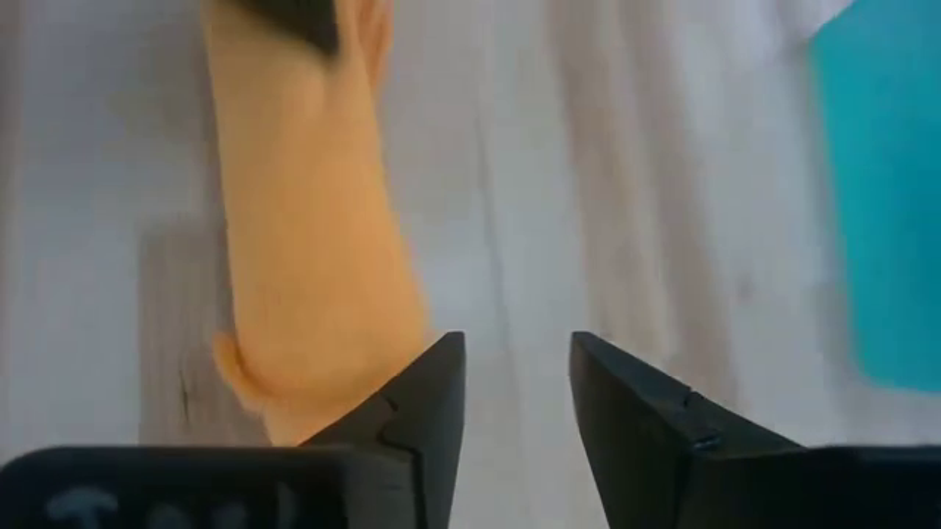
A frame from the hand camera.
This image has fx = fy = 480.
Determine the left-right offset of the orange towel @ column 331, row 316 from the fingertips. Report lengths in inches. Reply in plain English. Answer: Compared with the fingertips, the orange towel @ column 331, row 316 sits off to the side by 2 in to the left.
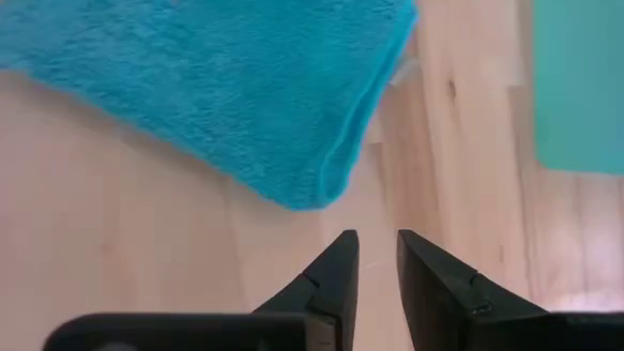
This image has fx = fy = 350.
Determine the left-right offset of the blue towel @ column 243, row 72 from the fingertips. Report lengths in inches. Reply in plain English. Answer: Compared with the fingertips, the blue towel @ column 243, row 72 sits off to the side by 2 in to the left.
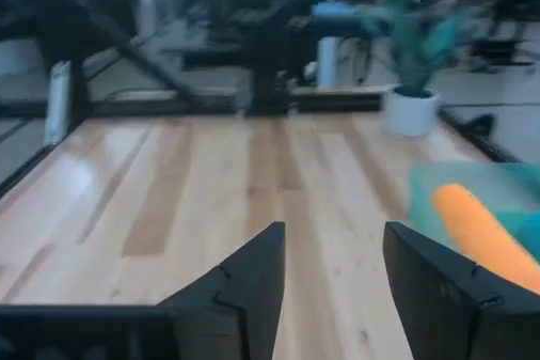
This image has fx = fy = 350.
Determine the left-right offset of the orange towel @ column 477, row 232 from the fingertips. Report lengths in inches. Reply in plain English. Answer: Compared with the fingertips, the orange towel @ column 477, row 232 sits off to the side by 7 in to the right.
